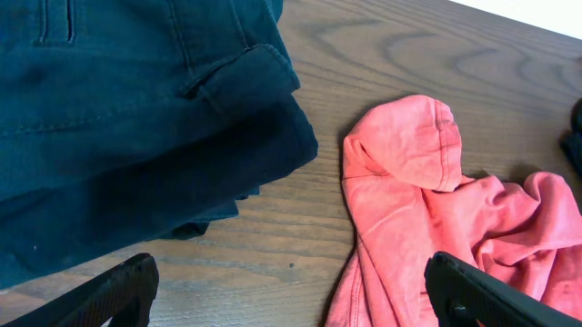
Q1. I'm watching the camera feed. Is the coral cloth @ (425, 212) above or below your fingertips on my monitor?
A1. above

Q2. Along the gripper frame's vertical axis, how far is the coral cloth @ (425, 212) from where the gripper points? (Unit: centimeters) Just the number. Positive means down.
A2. 10.5

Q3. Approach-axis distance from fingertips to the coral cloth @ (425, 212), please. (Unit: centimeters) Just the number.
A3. 18.0

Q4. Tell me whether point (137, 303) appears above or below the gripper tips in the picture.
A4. below

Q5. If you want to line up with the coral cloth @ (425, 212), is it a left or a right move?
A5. right

